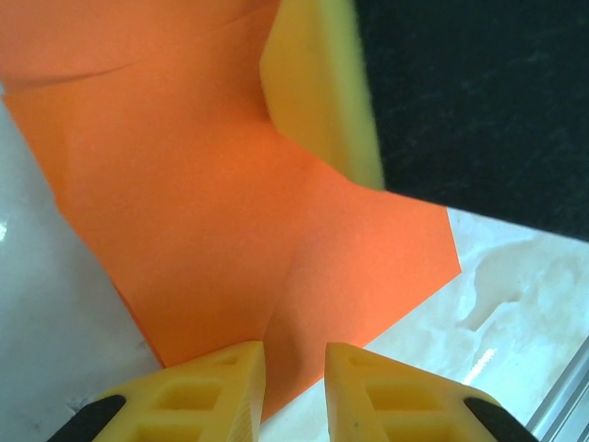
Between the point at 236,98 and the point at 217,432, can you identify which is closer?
the point at 217,432

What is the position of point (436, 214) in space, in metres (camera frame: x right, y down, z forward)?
(0.045, -0.002, 0.118)

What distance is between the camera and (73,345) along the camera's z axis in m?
0.073

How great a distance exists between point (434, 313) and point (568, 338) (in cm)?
9.6

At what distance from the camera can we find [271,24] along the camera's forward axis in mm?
85

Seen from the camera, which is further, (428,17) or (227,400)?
(227,400)

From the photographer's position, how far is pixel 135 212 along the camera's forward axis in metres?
0.076

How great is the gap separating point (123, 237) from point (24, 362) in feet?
0.098

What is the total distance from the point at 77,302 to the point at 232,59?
6.0cm

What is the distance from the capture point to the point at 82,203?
7.1cm

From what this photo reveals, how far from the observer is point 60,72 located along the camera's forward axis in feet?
0.220

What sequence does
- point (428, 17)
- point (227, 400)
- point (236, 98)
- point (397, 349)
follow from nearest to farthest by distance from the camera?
point (428, 17) < point (227, 400) < point (236, 98) < point (397, 349)

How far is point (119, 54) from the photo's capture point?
0.071 meters

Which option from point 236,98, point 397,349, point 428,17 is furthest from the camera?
point 397,349

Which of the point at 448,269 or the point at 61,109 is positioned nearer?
the point at 61,109

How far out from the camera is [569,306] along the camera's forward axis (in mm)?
168

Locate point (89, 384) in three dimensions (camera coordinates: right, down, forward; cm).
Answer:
(-4.3, 3.4, 7.6)

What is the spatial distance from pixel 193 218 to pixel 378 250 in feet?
0.179

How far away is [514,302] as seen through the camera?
0.145m

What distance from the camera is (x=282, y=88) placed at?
69mm

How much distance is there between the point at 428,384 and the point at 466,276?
0.234 feet

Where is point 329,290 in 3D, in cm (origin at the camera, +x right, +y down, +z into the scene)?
(1.0, 1.9, 10.2)
